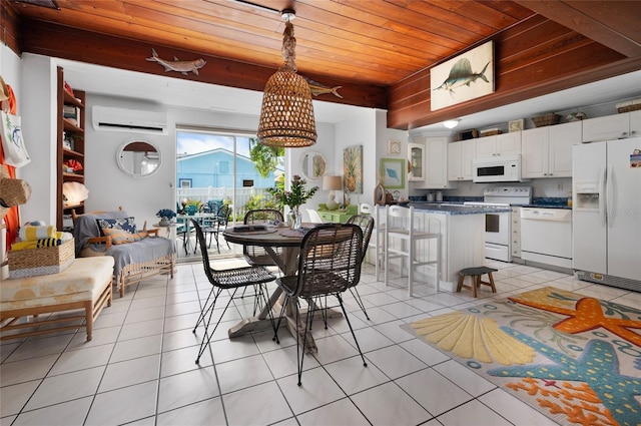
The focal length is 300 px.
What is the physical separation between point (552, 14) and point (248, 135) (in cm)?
437

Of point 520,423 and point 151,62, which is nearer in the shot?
point 520,423

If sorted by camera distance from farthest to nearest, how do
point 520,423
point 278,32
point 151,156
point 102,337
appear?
point 151,156 > point 278,32 > point 102,337 > point 520,423

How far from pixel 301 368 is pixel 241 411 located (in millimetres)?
431

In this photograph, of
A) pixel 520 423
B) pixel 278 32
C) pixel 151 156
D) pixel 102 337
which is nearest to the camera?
pixel 520 423

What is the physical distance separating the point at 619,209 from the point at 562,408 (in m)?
3.10

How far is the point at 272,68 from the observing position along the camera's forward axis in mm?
3816

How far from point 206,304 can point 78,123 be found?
2.89 meters

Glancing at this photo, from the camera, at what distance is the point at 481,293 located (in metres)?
3.33

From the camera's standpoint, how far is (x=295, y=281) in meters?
2.13

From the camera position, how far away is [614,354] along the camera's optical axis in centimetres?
206

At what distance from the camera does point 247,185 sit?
5617 millimetres

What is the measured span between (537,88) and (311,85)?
249cm

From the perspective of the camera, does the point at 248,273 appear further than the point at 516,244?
No

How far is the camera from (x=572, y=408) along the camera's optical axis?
1531mm

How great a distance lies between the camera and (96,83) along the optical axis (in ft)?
12.2

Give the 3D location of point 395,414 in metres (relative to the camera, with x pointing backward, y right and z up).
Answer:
(-1.50, 0.37, -1.00)

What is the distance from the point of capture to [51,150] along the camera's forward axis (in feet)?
9.54

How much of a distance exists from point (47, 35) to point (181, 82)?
1.18m

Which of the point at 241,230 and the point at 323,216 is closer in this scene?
the point at 241,230

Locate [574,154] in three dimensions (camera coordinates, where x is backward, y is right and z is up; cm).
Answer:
(-385, 325, 74)

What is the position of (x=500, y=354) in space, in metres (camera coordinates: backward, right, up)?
(-2.05, 1.22, -0.96)

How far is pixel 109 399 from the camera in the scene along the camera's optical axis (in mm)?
1618
